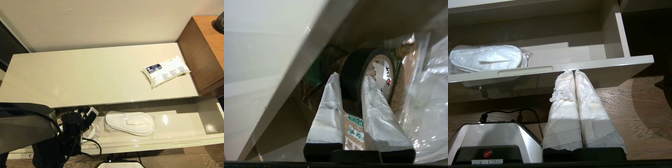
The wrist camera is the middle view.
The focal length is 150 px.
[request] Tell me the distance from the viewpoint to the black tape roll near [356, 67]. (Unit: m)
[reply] Approximately 0.121 metres.
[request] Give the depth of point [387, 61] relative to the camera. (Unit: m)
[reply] Approximately 0.162 metres.
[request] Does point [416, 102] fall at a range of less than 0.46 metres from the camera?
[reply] Yes.
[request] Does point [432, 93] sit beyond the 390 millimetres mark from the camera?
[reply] No.
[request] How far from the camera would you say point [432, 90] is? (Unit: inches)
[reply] Approximately 9.3 inches.
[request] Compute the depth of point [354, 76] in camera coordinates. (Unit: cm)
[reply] Approximately 11.9 centimetres.
